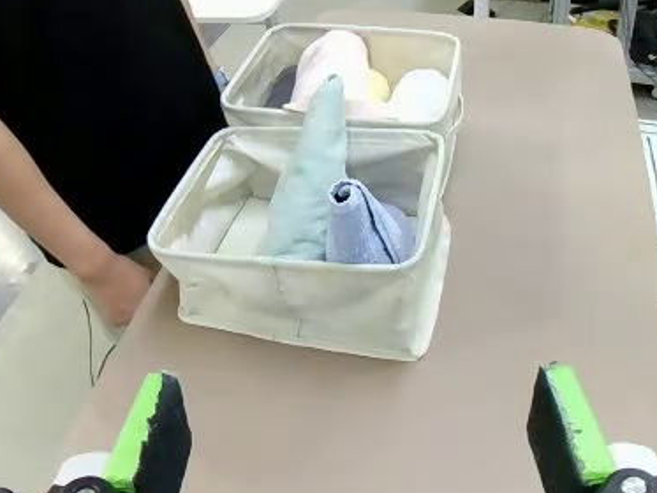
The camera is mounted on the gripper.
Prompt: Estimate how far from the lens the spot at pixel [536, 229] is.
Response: Around 752mm.

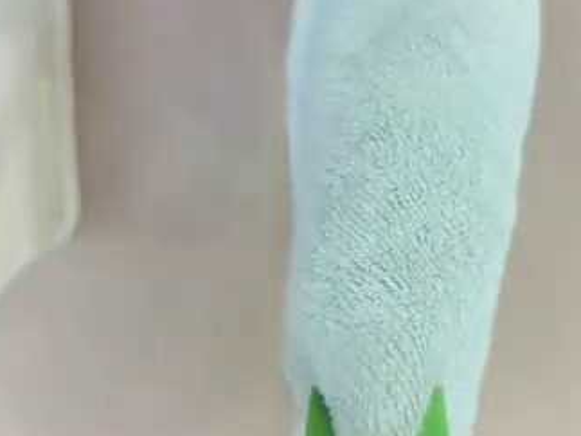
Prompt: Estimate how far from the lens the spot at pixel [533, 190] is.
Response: Around 355mm.

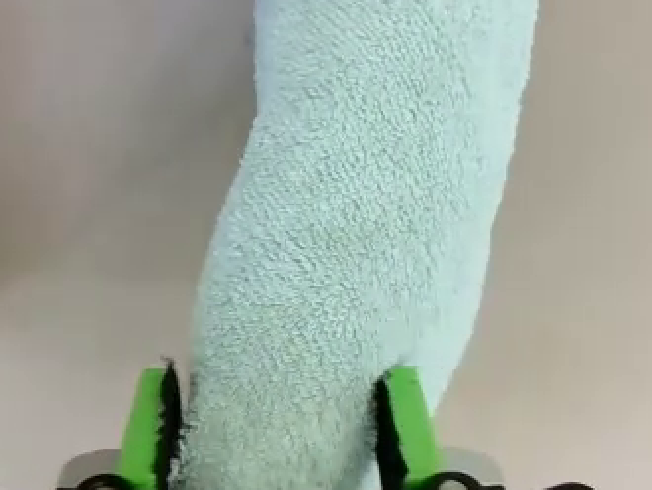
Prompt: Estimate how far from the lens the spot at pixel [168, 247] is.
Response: Around 285mm.

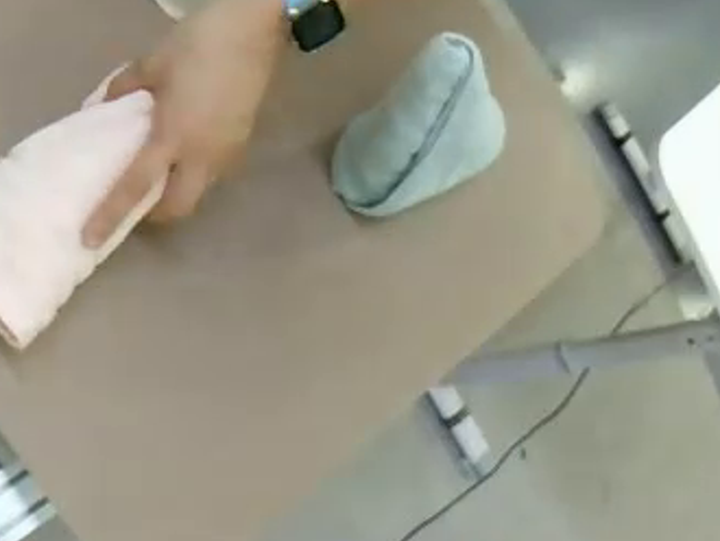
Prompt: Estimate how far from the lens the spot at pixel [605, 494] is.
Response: Around 1945mm.

